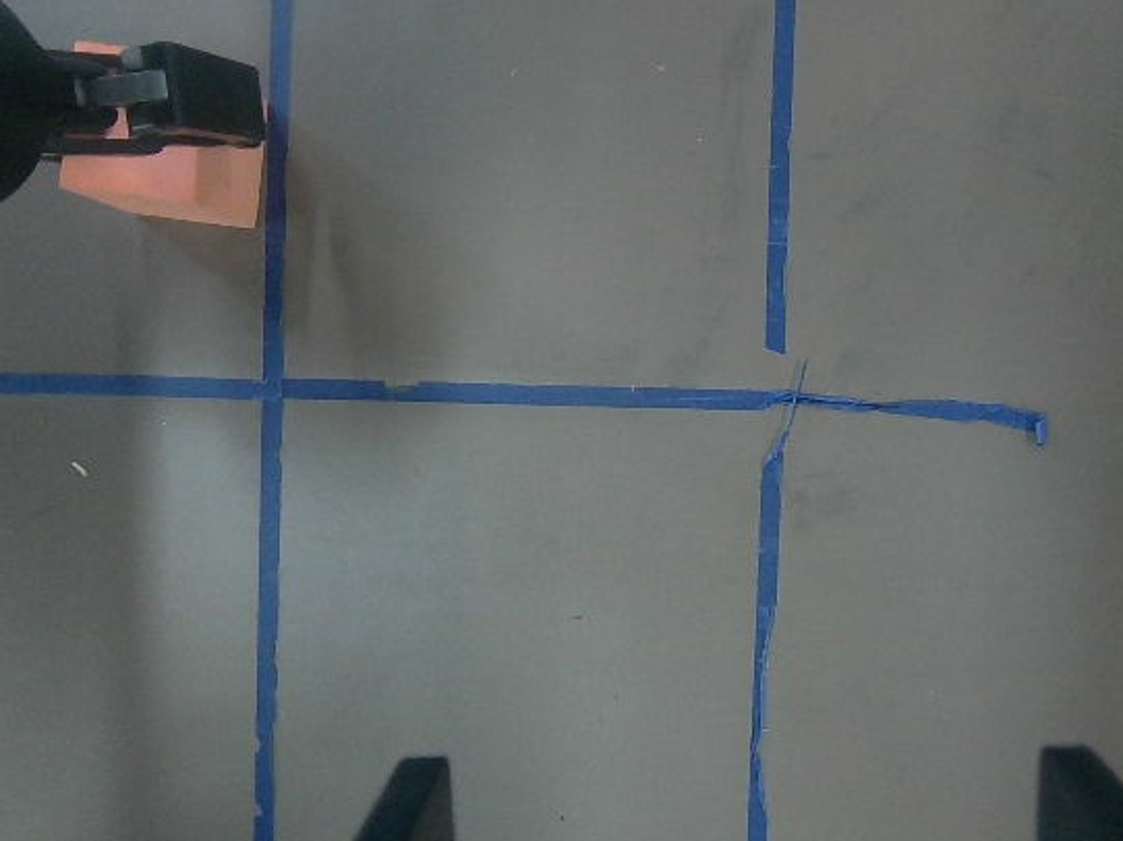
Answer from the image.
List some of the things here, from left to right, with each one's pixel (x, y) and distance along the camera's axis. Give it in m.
- blue tape: [11, 384], 0.468 m
- blue tape: [1034, 423], 0.477 m

